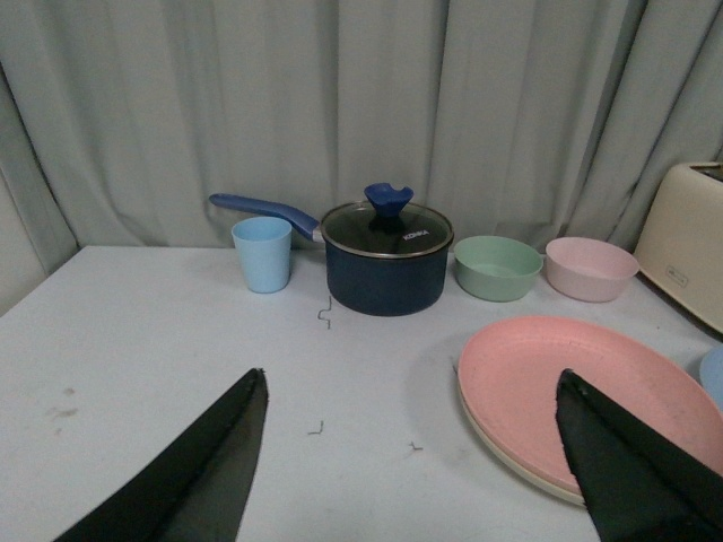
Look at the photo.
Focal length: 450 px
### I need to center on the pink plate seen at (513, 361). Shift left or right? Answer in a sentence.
Relative to my fingers, the pink plate seen at (513, 361) is on my right.

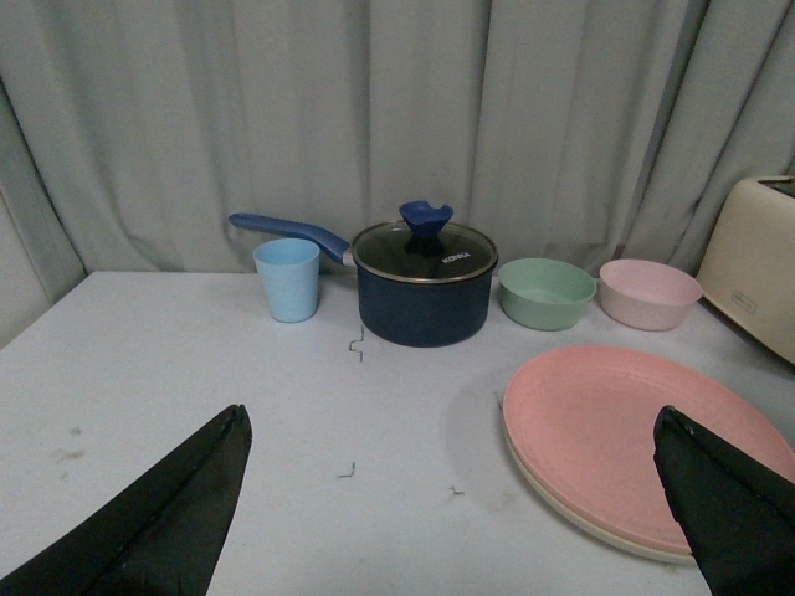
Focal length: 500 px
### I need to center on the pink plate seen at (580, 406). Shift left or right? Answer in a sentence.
Relative to my fingers, the pink plate seen at (580, 406) is on my right.

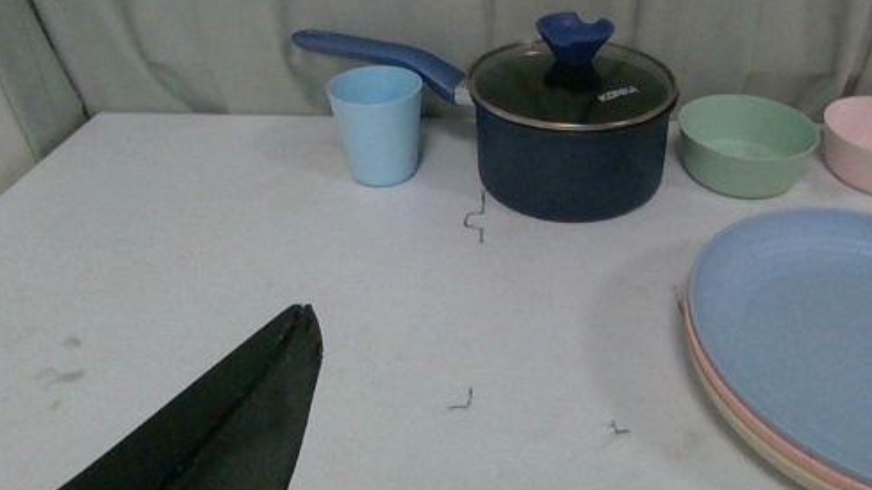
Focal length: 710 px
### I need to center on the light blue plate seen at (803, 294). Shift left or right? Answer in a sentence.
Relative to my fingers, the light blue plate seen at (803, 294) is on my right.

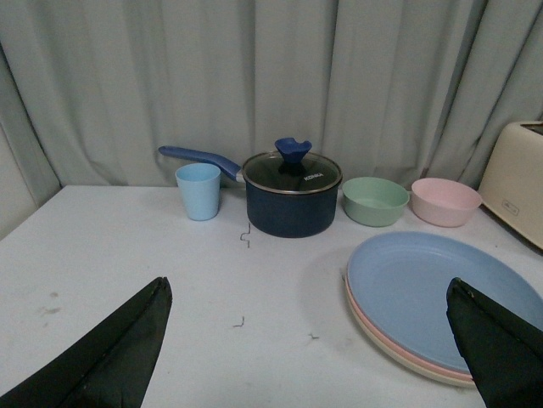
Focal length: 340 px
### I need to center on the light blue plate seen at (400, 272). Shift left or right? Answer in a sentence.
Relative to my fingers, the light blue plate seen at (400, 272) is on my right.

